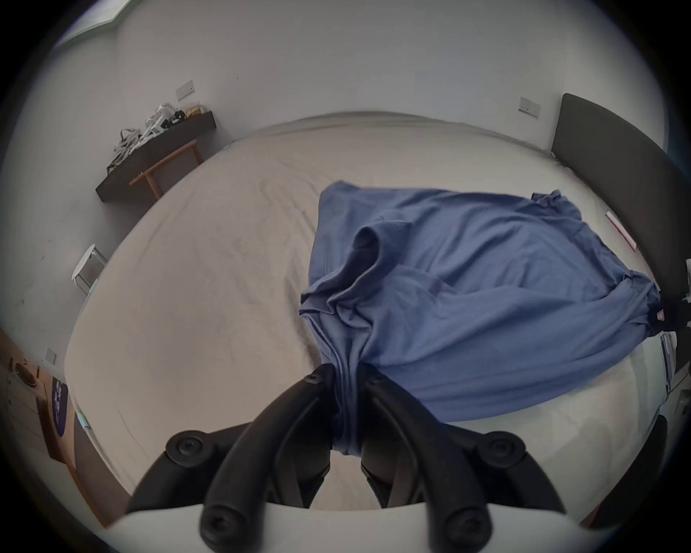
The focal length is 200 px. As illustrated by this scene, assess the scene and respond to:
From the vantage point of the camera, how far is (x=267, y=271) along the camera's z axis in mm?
240

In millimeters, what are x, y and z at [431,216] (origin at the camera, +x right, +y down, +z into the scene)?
(120, -85, 262)

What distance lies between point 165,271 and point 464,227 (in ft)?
1.556

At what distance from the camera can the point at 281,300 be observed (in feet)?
0.699

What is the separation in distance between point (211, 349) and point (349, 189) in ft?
1.021

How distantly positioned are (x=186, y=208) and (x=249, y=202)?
0.222 meters

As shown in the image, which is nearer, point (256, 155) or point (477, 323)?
point (477, 323)

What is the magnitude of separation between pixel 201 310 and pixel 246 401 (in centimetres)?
13.0

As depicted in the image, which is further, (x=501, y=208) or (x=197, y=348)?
(x=501, y=208)

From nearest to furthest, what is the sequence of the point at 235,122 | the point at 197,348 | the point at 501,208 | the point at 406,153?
the point at 197,348
the point at 501,208
the point at 406,153
the point at 235,122

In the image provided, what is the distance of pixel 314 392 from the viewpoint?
0.254 feet

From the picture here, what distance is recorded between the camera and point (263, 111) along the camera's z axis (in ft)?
2.983

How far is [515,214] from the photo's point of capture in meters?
0.254

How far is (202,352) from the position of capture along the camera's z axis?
0.177 meters

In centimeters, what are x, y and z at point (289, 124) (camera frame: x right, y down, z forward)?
(-30.4, -83.1, 88.6)

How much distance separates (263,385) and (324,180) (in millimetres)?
363

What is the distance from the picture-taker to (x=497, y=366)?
0.135 meters

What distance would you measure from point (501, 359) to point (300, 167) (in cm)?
51.0

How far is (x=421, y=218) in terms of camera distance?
257 millimetres

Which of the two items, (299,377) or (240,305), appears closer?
(299,377)

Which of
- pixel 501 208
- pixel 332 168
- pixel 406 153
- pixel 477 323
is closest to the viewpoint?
pixel 477 323

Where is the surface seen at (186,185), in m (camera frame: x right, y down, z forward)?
(-0.564, -0.326, 0.532)

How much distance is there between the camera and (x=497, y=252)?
214 mm
